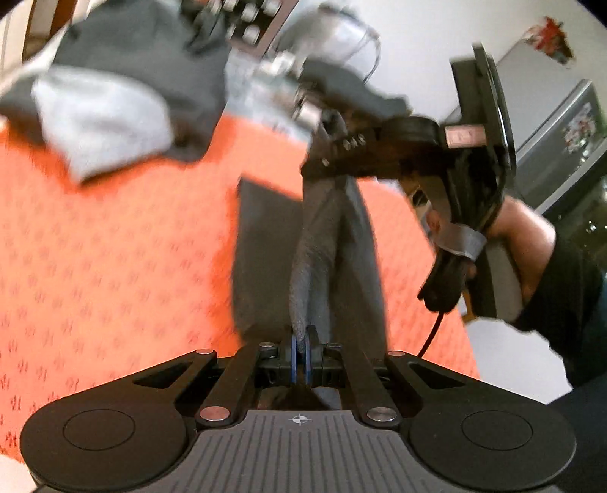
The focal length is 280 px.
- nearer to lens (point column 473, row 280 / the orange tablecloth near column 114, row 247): Point column 473, row 280
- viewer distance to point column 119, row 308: 7.8 in
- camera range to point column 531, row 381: 44.7 in
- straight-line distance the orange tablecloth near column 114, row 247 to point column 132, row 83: 8.2 in
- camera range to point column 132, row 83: 9.8 in
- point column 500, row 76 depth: 38.7 in
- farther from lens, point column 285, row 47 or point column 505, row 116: Point column 285, row 47
